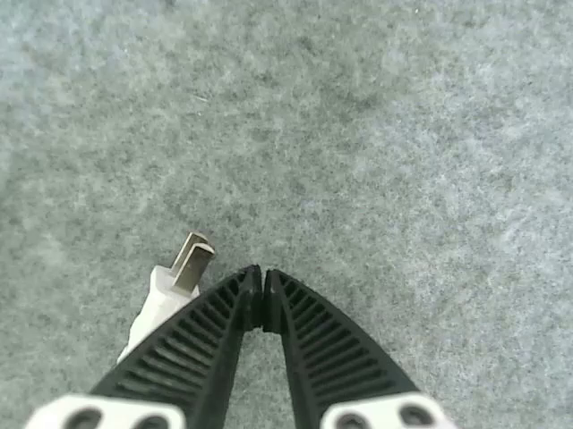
camera depth of the spot at (388, 151) - 146mm
camera depth of the spot at (190, 79) - 135mm
camera depth of the spot at (93, 167) - 129mm
camera depth of the spot at (256, 407) - 134mm
camera depth of the spot at (243, 252) - 135mm
camera depth of the spot at (245, 117) - 138mm
